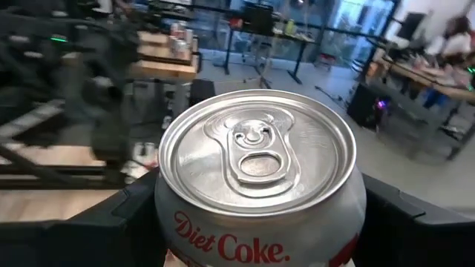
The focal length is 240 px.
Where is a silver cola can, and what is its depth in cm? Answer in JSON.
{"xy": [261, 195], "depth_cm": 6.3}
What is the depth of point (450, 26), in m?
3.15
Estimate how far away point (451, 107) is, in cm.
278.1
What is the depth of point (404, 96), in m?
3.21
